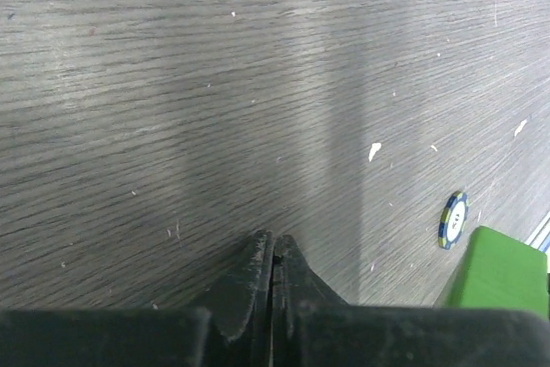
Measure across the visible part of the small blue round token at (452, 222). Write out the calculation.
Actual size ≈ 3.9 cm
Endpoints: (445, 248), (461, 191)
Size in pixels = √((461 − 445)² + (248 − 191)²) = 59 px
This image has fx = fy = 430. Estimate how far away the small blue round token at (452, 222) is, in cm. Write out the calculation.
Distance from the camera = focal length × actual size ÷ size in pixels = 430 × 3.9 ÷ 59 = 28.4 cm
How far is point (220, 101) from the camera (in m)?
0.123
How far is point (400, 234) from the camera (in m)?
0.234
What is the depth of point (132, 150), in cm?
10.6
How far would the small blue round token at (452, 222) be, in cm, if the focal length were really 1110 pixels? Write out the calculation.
Distance from the camera = focal length × actual size ÷ size in pixels = 1110 × 3.9 ÷ 59 = 73.4 cm
